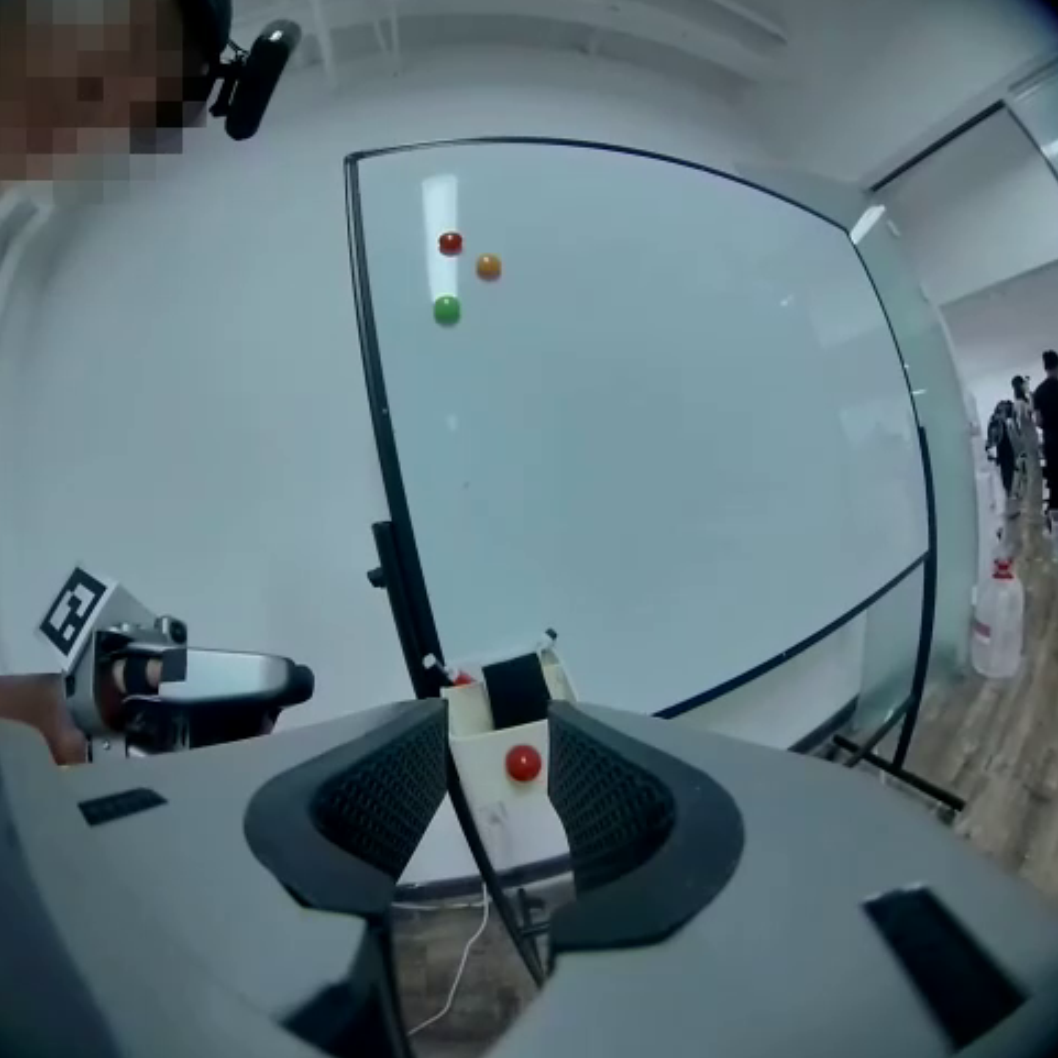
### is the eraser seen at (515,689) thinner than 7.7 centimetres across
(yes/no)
Yes

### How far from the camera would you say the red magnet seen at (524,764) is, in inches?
Approximately 9.5 inches

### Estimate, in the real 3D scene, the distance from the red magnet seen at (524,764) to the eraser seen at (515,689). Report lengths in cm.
Approximately 6.3 centimetres

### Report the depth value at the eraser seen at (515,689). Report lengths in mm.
Approximately 275 millimetres

